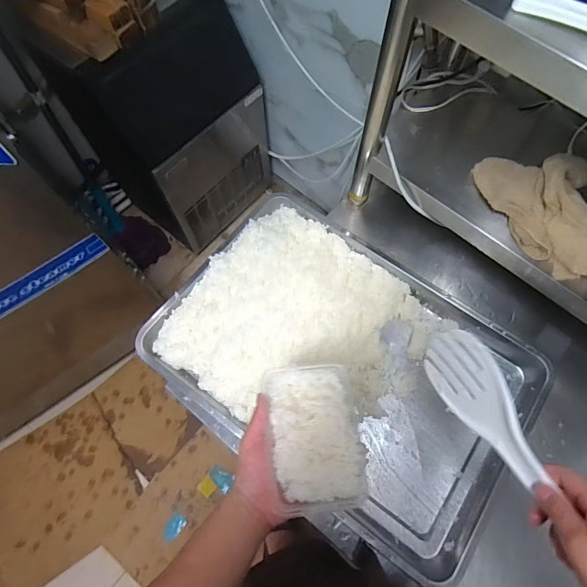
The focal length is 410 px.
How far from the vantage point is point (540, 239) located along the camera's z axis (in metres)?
0.59

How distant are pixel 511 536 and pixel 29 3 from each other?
147.0 cm

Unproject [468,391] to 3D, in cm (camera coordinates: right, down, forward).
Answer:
(20.6, 11.4, 46.9)

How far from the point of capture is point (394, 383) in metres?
0.67

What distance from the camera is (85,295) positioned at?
5.156 feet

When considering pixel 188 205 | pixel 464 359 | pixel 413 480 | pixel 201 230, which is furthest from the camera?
pixel 201 230

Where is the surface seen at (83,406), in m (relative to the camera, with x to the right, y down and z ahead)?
(-0.721, 0.387, 1.477)

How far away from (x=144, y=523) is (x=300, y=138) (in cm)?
135.9

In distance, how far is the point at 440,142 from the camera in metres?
0.85

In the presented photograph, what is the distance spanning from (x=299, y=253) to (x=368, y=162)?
0.20 m

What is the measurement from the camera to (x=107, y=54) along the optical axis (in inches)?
39.50

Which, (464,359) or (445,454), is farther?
(445,454)

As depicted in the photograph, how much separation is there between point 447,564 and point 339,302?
1.338 ft

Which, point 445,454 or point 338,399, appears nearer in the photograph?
point 338,399

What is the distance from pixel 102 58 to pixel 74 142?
0.58m

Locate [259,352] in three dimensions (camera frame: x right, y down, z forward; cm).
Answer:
(-5.2, 9.4, 65.8)

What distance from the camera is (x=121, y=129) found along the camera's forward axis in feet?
3.75

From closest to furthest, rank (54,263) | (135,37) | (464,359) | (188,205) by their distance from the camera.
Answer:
(464,359), (54,263), (135,37), (188,205)

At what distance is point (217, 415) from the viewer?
62.2 cm

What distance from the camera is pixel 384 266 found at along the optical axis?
0.73 meters

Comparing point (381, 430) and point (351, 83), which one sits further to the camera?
point (351, 83)

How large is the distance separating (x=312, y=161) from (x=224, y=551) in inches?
51.01

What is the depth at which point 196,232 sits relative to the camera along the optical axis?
1565 mm
